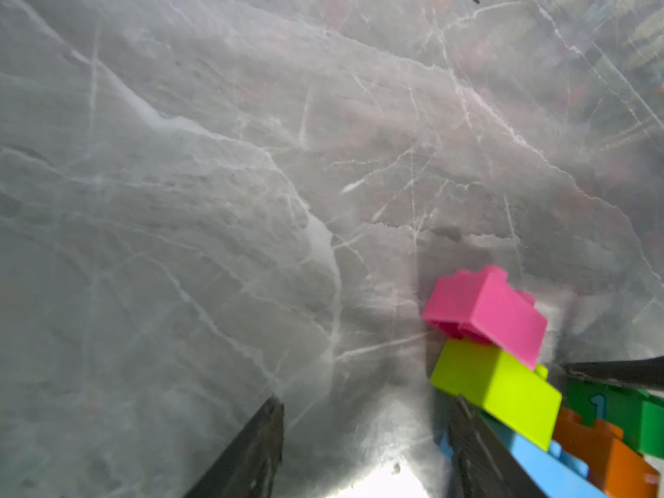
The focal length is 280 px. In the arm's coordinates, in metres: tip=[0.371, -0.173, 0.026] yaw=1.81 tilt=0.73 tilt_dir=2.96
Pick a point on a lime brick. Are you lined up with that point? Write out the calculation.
Lime brick: pixel (499, 386)
Going straight down, the gripper lands at: (360, 400)
Error right in the picture: about 0.037 m
Error up in the picture: about 0.008 m
Picture right, in the arm's axes = (cos(yaw), sin(yaw)) = (cos(1.81), sin(1.81)) = (-0.237, 0.972)
Picture up, in the arm's axes = (-sin(yaw), cos(yaw)) = (-0.972, -0.237)
Move = error right * picture right + error up * picture up = 0.037 * (-0.237, 0.972) + 0.008 * (-0.972, -0.237) = (-0.017, 0.034) m
New position = tip + move = (0.371, -0.173) + (-0.017, 0.034) = (0.354, -0.139) m
Distance to move = sqrt((-0.017)^2 + 0.034^2) = 0.038 m
Lined up (within 0.02 m)? 0.038 >= 0.02, so no
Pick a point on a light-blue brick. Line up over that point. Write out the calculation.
Light-blue brick: pixel (543, 469)
Going straight down, the gripper lands at: (360, 400)
Error right in the picture: about 0.026 m
Error up in the picture: about -0.002 m
Picture right, in the arm's axes = (cos(yaw), sin(yaw)) = (cos(1.81), sin(1.81)) = (-0.237, 0.972)
Picture up, in the arm's axes = (-sin(yaw), cos(yaw)) = (-0.972, -0.237)
Move = error right * picture right + error up * picture up = 0.026 * (-0.237, 0.972) + (-0.002) * (-0.972, -0.237) = (-0.004, 0.026) m
New position = tip + move = (0.371, -0.173) + (-0.004, 0.026) = (0.367, -0.147) m
Distance to move = sqrt((-0.004)^2 + 0.026^2) = 0.026 m
Lined up already (within 0.02 m)? 0.026 >= 0.02, so no
